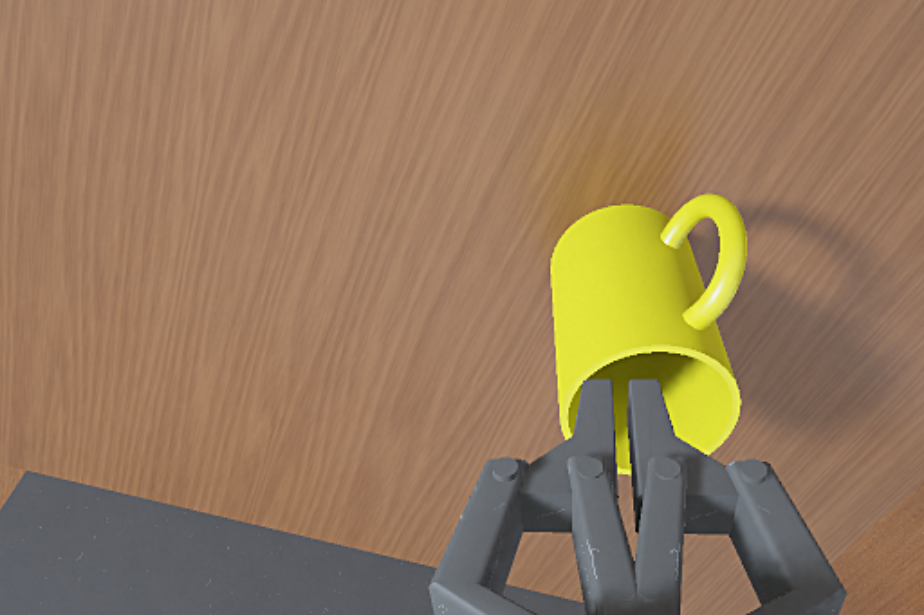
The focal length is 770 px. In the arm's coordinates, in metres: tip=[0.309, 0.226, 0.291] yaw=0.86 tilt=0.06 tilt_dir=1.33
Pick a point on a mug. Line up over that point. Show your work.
Mug: pixel (643, 307)
Where the gripper would land: (568, 66)
Offset right in the image ≈ 0.025 m
Offset up in the image ≈ -0.066 m
Image right, in the arm's axes = (cos(yaw), sin(yaw)) = (cos(0.86), sin(0.86)) = (0.652, 0.758)
Image up, in the arm's axes = (-sin(yaw), cos(yaw)) = (-0.758, 0.652)
Move = offset right × image right + offset up × image up = 0.025 × (0.652, 0.758) + (-0.066) × (-0.758, 0.652) = (0.066, -0.024) m
Goal = tip + move = (0.309, 0.226) + (0.066, -0.024) = (0.375, 0.202) m
Distance to move = √(0.066² + (-0.024)²) = 0.070 m
Lined up before moving (within 0.02 m)? 0.070 ≥ 0.02, so no
